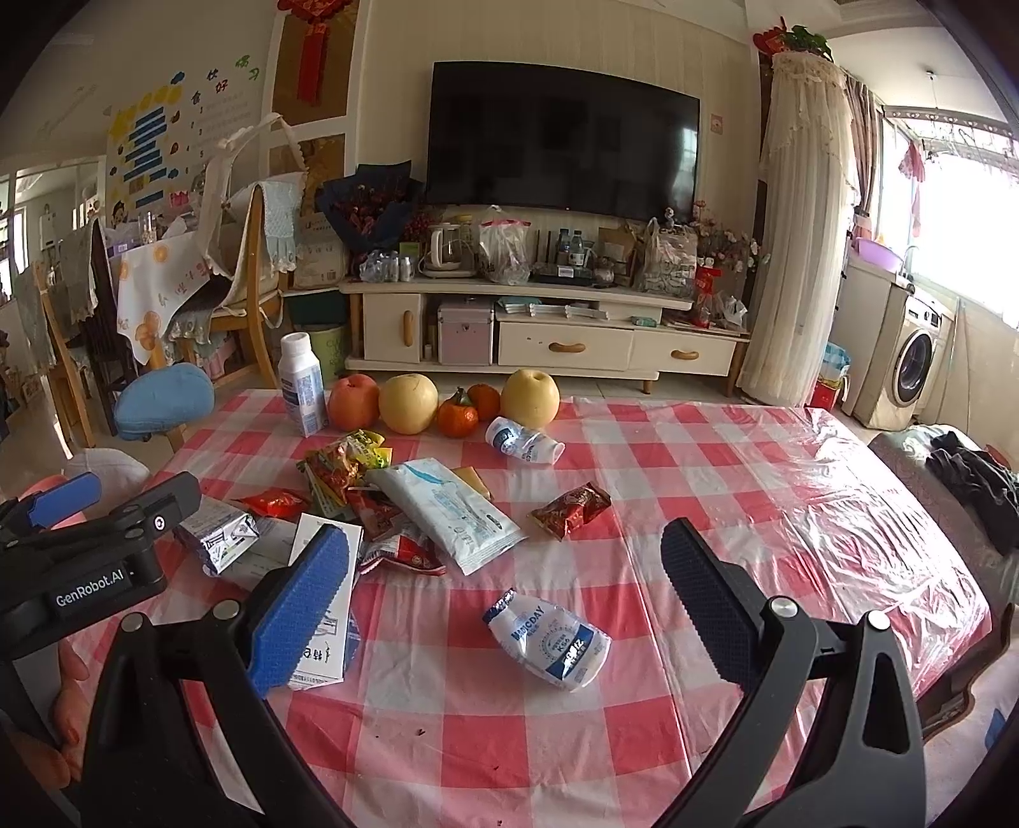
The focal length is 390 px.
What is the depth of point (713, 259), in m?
1.509
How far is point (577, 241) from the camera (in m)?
1.555
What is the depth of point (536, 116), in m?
1.296
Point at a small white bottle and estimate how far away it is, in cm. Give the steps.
Location: (523, 440)
Edge pixels: (486, 429), (559, 457)
Size in pixels = √((559 − 486)² + (457 − 429)²) = 78 px
Actual size ≈ 9.4 cm
Distance = focal length × actual size ÷ size in pixels = 390 × 9.4 ÷ 78 = 47.0 cm
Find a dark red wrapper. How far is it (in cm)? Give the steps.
Location: (570, 507)
Edge pixels: (542, 527), (605, 492)
Size in pixels = √((605 − 542)² + (527 − 492)²) = 72 px
Actual size ≈ 7.1 cm
Distance = focal length × actual size ÷ size in pixels = 390 × 7.1 ÷ 72 = 38.5 cm
